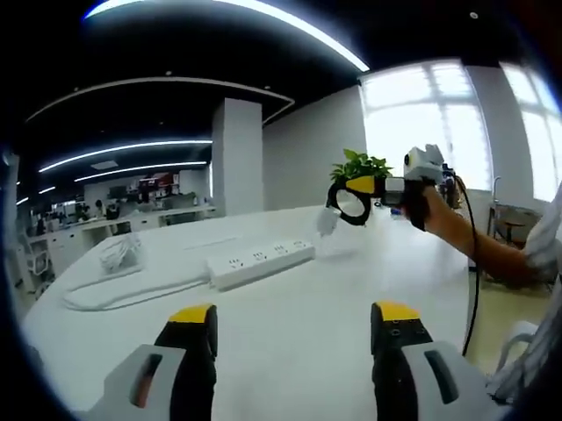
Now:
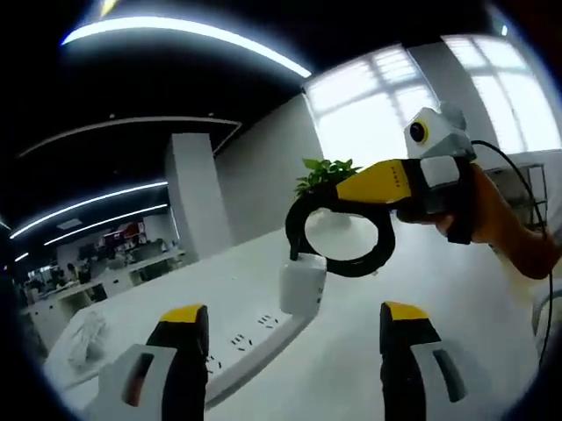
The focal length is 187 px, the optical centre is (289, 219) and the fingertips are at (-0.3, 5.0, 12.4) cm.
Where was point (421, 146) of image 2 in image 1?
[407, 168]
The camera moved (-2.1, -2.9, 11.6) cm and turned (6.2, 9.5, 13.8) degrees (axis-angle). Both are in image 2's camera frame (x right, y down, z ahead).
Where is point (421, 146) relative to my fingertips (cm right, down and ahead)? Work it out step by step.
In image 1: (407, 168)
Lens distortion: too large to triangulate
Depth by eye ≈ 15.1 cm
Right of the camera ≈ 14.3 cm
Down from the camera ≈ -7.9 cm
Offset = (right, down, depth) − fingertips = (14.3, -7.9, 15.1) − (-0.3, 5.0, 12.4) = (14.6, -12.9, 2.7) cm
Between the fingers? no
